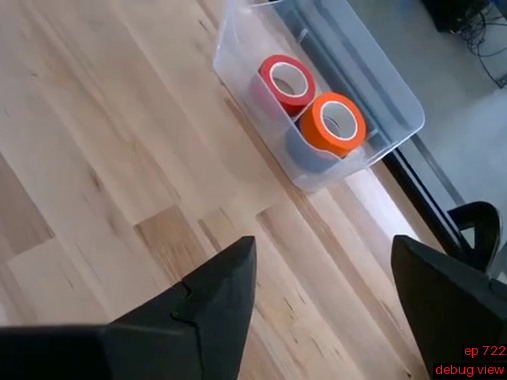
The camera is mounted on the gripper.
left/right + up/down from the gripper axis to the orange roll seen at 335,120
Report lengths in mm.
Right by 27 millimeters, up by 2 millimeters

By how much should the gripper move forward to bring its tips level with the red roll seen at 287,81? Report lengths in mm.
291 millimeters

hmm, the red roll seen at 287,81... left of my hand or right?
Left

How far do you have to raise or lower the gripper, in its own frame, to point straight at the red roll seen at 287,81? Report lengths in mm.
Up by 37 millimeters

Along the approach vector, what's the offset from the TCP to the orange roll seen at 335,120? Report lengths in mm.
246 millimeters

